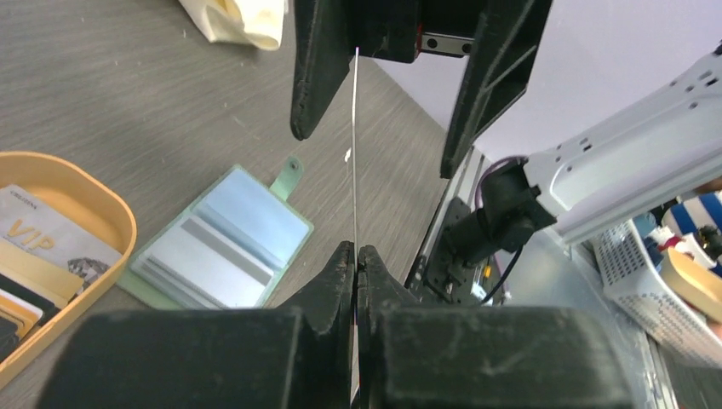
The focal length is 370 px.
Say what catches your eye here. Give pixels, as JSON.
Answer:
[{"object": "card", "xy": [355, 153]}]

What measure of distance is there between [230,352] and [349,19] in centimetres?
20.4

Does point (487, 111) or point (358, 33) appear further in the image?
point (358, 33)

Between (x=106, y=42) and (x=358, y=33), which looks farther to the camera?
(x=106, y=42)

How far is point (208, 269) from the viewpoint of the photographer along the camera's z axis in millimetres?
287

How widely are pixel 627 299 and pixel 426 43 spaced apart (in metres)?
0.738

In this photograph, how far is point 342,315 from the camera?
7.6 cm

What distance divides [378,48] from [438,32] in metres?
0.035

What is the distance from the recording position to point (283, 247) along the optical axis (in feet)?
1.132

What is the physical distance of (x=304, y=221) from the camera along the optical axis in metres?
0.382

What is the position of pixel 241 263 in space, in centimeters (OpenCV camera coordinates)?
(-10.0, 4.8, 30.8)

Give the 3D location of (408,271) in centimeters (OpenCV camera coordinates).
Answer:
(5.8, 7.8, 44.7)

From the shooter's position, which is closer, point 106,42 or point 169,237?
point 169,237

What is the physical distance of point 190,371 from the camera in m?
0.030

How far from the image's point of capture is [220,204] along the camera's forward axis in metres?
0.330

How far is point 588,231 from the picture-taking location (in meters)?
0.720

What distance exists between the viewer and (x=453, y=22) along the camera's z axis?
0.658 feet

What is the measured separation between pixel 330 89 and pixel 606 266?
795 mm
